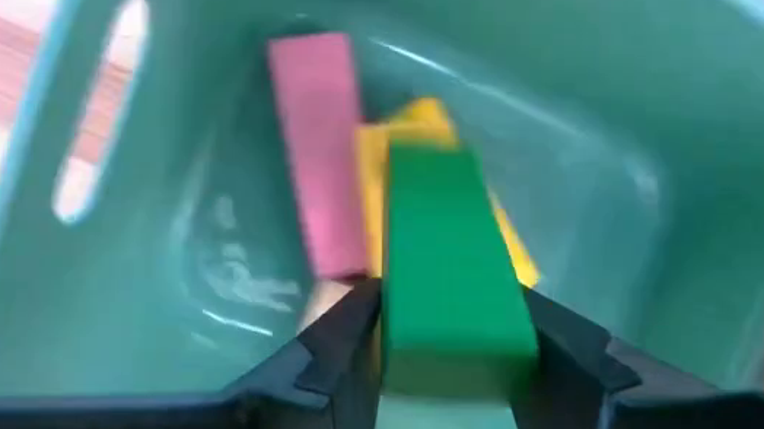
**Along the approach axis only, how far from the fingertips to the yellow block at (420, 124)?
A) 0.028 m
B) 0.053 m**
B)

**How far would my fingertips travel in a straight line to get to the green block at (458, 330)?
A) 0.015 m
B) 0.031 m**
B)

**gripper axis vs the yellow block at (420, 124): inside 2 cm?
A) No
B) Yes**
A)

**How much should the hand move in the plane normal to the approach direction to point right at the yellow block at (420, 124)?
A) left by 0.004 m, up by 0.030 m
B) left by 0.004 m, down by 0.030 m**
A)

